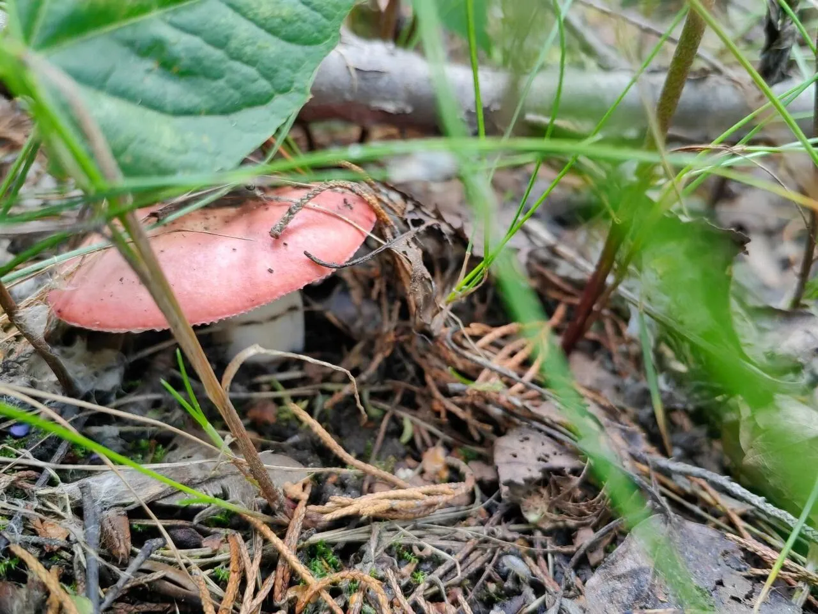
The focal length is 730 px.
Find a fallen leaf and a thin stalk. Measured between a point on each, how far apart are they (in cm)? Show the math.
Fallen leaf: pixel (186, 475), depth ≈ 14.2 cm
Thin stalk: pixel (564, 169), depth ≈ 13.5 cm
Offset across the image ≈ 9.2 cm
Depth offset = 14.2 - 13.5 = 0.7 cm
Total distance = sqrt(offset across the image^2 + depth offset^2) = sqrt(9.2^2 + 0.7^2) = 9.2 cm
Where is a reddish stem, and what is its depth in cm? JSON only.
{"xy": [592, 291], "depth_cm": 16.8}
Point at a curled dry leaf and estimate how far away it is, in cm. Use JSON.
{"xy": [415, 252], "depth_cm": 15.2}
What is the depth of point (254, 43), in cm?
11.0
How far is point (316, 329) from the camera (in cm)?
19.0
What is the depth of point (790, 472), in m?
0.142
